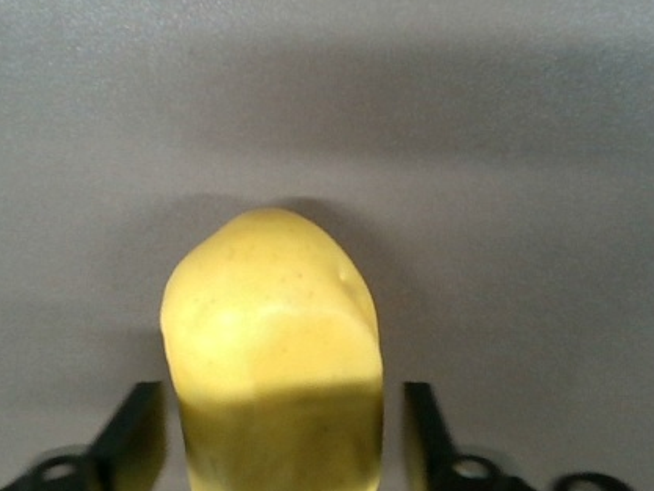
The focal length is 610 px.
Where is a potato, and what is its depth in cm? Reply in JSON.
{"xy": [265, 311], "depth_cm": 12.9}
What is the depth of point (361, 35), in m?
0.156
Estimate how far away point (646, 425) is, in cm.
18.3
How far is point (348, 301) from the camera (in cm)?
13.6
